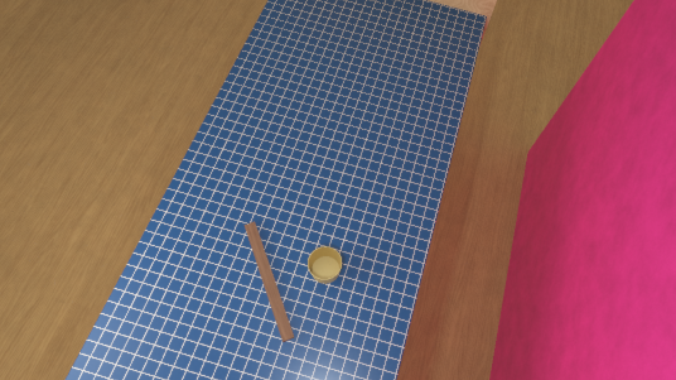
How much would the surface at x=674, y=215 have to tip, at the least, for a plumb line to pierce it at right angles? 90 degrees
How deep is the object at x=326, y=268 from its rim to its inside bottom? 4.6 centimetres
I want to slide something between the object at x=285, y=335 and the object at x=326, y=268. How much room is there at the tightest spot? 6.9 centimetres
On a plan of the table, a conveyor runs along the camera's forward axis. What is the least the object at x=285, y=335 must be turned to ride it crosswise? 69 degrees
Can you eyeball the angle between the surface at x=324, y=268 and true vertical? 90 degrees
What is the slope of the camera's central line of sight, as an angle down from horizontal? 65 degrees
